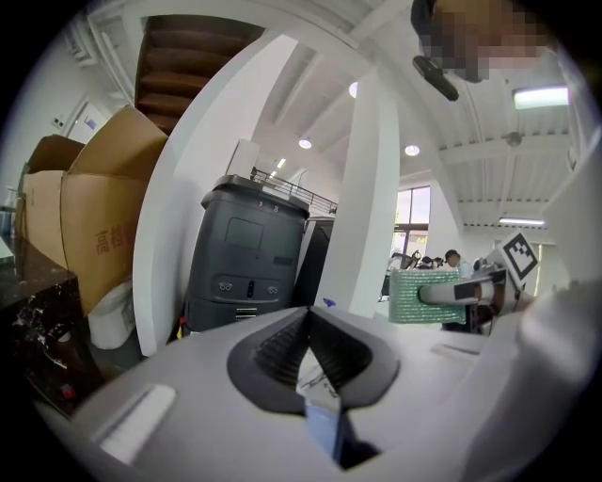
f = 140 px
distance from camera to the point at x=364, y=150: 0.65 meters
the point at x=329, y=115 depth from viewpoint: 3.26 meters
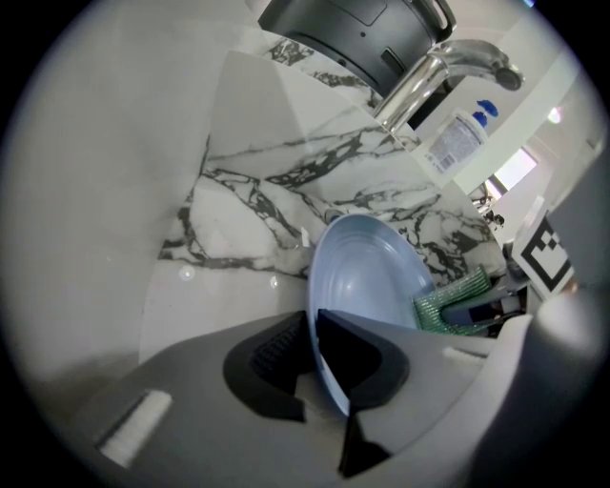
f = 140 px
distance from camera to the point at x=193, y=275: 0.09 meters
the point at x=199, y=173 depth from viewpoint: 0.13 meters
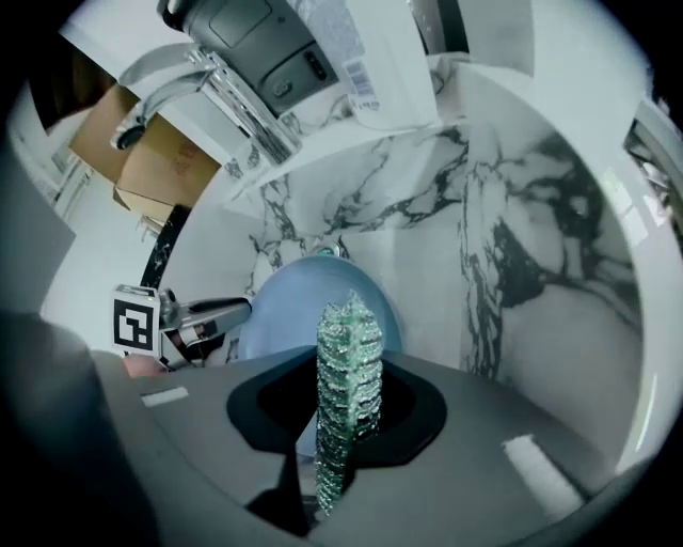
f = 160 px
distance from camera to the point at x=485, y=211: 0.08 meters
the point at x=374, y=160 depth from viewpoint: 0.13 meters
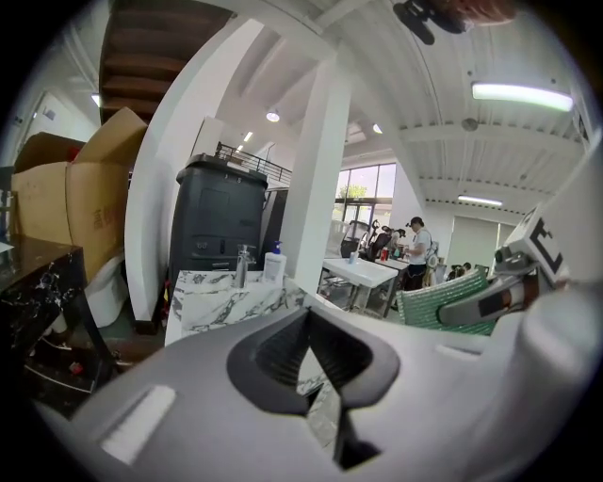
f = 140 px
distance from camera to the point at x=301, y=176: 0.81 meters
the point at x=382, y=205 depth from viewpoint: 5.24 meters
